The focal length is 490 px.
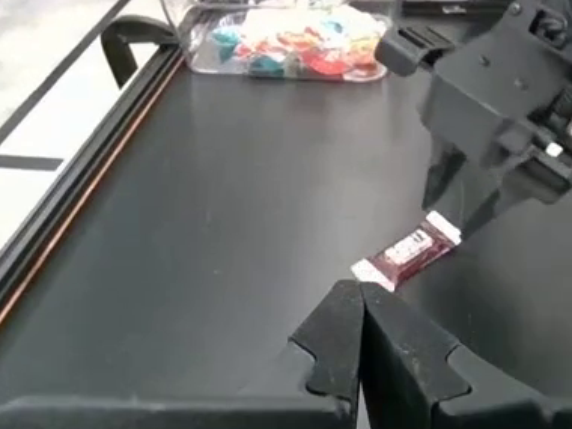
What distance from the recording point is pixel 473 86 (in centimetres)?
20.8

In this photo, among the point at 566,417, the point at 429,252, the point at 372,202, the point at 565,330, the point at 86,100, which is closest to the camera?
the point at 566,417

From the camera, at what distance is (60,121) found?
6.729ft

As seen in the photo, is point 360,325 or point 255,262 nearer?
point 360,325

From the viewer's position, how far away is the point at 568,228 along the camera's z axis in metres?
0.346

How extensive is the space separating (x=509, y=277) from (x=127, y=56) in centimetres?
49.2

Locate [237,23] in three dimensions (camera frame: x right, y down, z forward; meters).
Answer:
(-0.051, -0.203, 0.523)

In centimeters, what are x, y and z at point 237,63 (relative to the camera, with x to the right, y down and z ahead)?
(-5.3, -16.5, 54.0)

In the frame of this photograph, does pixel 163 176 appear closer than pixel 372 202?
No

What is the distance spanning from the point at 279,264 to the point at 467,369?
0.979ft

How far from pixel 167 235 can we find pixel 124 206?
59mm

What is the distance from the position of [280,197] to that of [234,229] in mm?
48

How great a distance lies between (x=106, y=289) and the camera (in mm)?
368

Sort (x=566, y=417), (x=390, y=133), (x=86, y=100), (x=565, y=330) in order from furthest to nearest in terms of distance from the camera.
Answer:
(x=86, y=100)
(x=390, y=133)
(x=565, y=330)
(x=566, y=417)

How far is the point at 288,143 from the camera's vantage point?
45.6cm

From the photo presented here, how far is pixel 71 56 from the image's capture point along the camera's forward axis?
2.422 m

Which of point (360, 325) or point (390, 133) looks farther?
point (390, 133)

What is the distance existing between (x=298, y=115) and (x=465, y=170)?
0.216 metres

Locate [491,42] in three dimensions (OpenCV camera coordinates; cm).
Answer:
(9.6, -8.1, 22.3)

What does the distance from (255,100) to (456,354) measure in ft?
1.531

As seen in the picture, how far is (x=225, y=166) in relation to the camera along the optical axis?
446 mm

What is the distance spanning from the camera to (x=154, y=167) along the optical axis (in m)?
0.458

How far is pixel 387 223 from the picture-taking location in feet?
1.221
